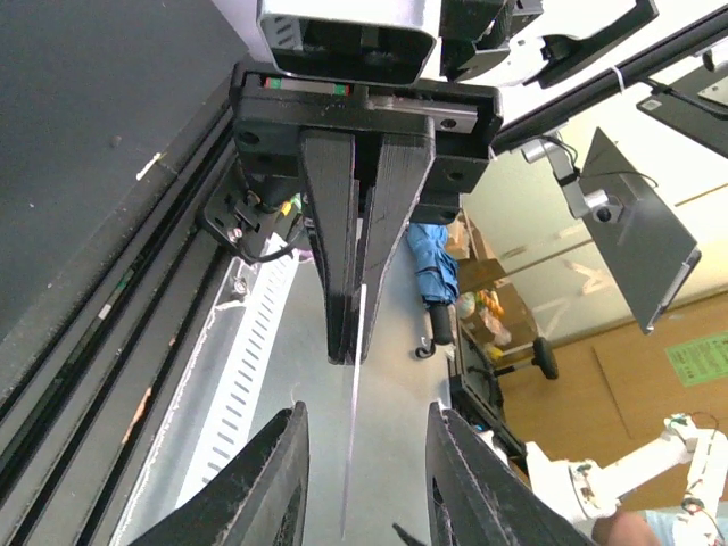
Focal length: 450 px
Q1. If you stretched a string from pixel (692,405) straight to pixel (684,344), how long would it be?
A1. Straight-line distance, pixel (692,405) to pixel (684,344): 19.7 inches.

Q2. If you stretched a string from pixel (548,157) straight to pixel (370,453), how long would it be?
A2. Straight-line distance, pixel (548,157) to pixel (370,453): 22.3 inches.

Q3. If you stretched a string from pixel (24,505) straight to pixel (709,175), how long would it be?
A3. Straight-line distance, pixel (24,505) to pixel (709,175): 141.7 inches.

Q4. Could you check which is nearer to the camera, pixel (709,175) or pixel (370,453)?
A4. Of the two, pixel (709,175) and pixel (370,453), the one nearest the camera is pixel (370,453).

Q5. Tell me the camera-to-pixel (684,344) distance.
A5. Relative to the camera, pixel (684,344) sits at a depth of 138.2 inches.

